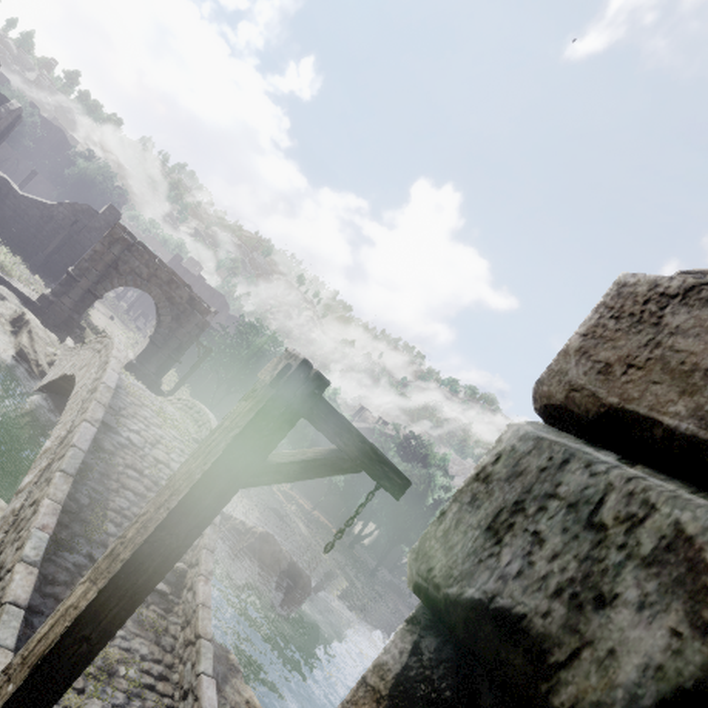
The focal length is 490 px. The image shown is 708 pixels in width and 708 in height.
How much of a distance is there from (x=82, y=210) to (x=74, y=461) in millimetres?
30929

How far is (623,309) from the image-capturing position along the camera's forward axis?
1.51m

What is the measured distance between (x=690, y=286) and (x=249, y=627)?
20.9 metres

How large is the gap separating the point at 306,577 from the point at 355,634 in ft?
30.7

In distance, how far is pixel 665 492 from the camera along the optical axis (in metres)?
1.11

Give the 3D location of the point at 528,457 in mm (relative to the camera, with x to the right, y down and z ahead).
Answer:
(450, 272, 1340)

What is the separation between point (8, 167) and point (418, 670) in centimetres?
6726

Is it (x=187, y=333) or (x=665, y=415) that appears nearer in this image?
(x=665, y=415)

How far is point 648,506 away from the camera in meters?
1.11

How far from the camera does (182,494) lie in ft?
9.59

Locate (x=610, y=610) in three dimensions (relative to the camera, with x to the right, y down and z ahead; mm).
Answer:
(504, 510, 1032)

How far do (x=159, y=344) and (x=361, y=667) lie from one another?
69.1 feet

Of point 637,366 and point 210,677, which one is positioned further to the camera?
point 210,677

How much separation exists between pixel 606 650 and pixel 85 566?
10356 mm

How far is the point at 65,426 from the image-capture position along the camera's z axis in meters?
11.0

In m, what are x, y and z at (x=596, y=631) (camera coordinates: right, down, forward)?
(0.47, 0.55, 1.02)

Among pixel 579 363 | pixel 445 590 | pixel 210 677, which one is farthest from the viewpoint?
pixel 210 677

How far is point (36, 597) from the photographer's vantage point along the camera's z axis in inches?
306

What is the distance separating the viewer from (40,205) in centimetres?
3264

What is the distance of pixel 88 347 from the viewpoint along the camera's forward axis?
16.5m

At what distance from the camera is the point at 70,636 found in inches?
109

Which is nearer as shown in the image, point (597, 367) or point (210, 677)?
point (597, 367)

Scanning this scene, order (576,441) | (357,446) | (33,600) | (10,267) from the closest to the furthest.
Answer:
(576,441) < (357,446) < (33,600) < (10,267)
